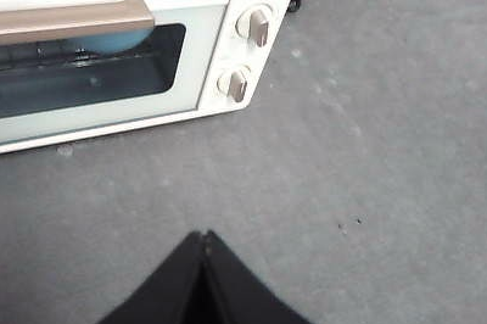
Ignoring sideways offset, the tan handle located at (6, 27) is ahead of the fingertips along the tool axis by 10.2 in.
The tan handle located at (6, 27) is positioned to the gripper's left.
